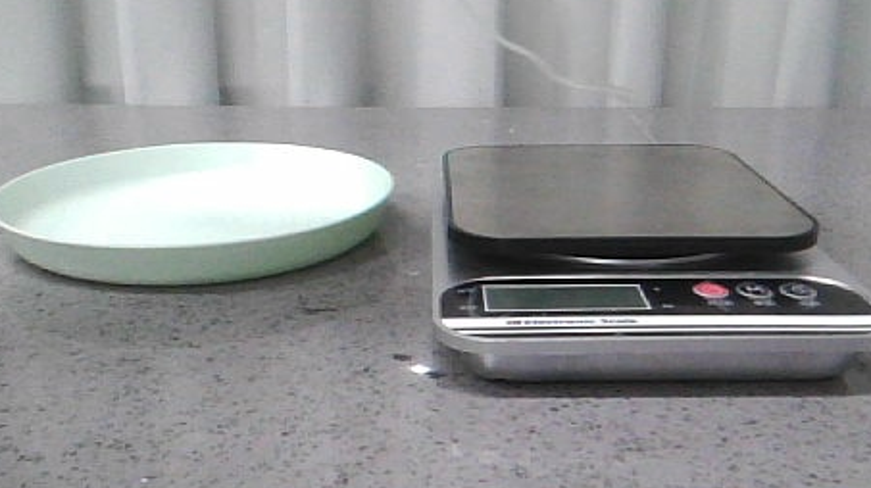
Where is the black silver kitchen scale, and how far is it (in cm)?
(600, 285), 32.6 cm
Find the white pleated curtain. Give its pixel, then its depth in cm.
(454, 0), 73.6 cm
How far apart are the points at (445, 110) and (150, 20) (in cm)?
24.0
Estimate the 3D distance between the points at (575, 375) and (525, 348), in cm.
2.3
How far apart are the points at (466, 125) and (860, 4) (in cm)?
35.1
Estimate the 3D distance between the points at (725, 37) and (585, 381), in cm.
60.8
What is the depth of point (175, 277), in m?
0.373
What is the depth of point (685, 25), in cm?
79.2
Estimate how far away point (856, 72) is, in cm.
81.3
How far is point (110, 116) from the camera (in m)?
0.835
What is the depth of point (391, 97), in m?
0.835
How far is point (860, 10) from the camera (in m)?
0.798
